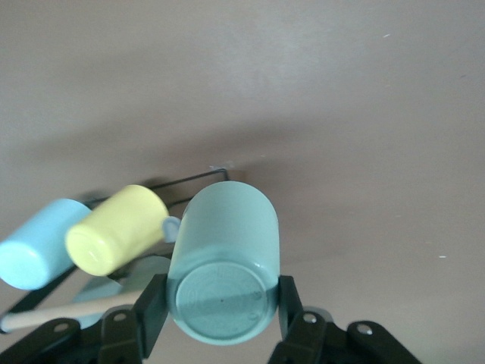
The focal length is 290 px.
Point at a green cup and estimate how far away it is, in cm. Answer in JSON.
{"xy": [223, 274], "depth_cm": 13.6}
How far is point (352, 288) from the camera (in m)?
0.458
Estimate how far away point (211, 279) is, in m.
0.137
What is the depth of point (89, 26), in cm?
36.2
